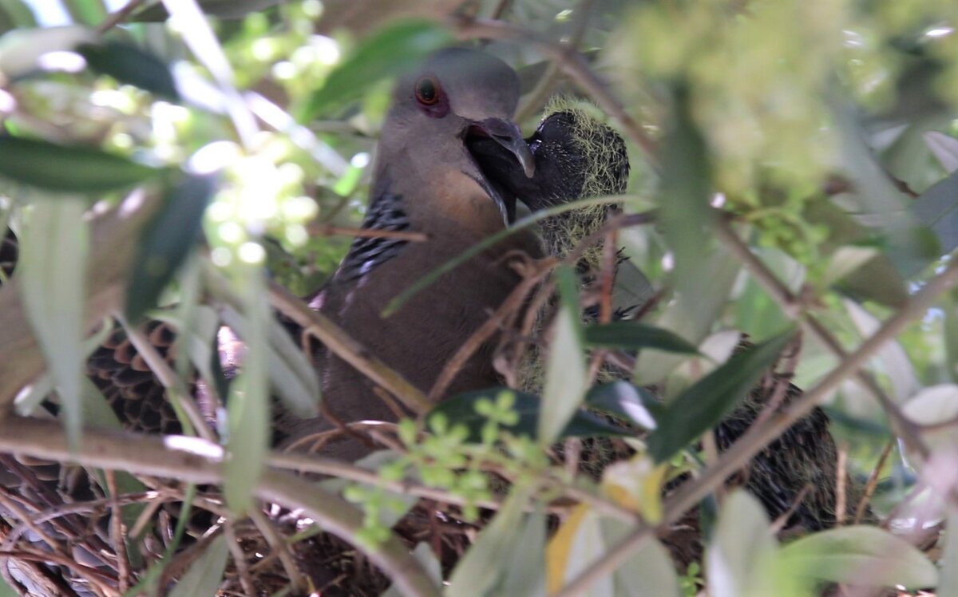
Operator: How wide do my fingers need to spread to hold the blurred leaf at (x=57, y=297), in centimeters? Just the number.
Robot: 1.4
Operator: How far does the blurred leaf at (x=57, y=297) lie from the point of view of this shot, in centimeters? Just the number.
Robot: 39.4
